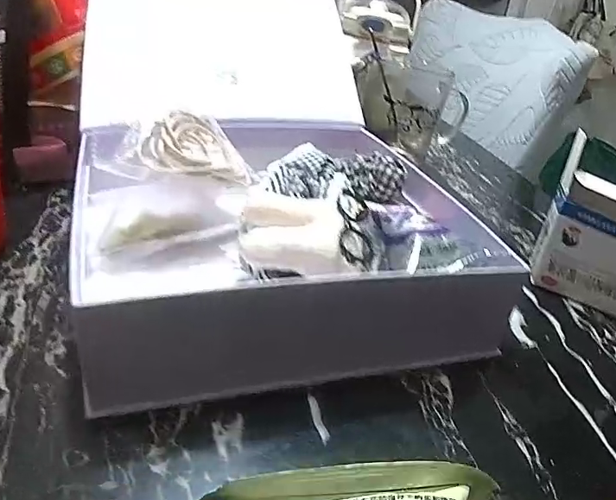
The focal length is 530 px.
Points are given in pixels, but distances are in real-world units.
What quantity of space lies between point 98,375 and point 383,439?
12.6cm

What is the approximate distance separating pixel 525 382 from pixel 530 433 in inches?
1.60

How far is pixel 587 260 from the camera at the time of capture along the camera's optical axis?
346 millimetres

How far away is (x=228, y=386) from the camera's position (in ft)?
0.75

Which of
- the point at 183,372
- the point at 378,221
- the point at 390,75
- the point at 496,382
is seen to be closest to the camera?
the point at 183,372

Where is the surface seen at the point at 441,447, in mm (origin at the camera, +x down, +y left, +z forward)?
(87, -60, 220)

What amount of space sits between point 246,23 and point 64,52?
153mm

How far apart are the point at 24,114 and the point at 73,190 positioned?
8.1 centimetres

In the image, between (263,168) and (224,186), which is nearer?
(224,186)

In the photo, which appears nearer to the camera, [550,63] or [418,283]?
[418,283]

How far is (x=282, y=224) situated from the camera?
10.38 inches

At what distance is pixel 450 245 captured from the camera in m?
0.28

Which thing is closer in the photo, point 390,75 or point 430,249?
point 430,249

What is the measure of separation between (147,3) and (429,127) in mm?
289

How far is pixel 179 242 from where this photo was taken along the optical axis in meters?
0.32

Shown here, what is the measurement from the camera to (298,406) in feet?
0.76

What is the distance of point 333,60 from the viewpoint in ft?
1.47

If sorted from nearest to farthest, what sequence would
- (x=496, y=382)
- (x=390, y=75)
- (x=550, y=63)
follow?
1. (x=496, y=382)
2. (x=390, y=75)
3. (x=550, y=63)

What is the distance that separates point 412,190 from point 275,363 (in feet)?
0.62

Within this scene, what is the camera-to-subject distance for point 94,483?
18.0 cm

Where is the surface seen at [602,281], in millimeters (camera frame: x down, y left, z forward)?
(12, -213, 346)

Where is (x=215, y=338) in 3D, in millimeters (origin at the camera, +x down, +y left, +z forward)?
(35, 38, 212)

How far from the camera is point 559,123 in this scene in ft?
2.17
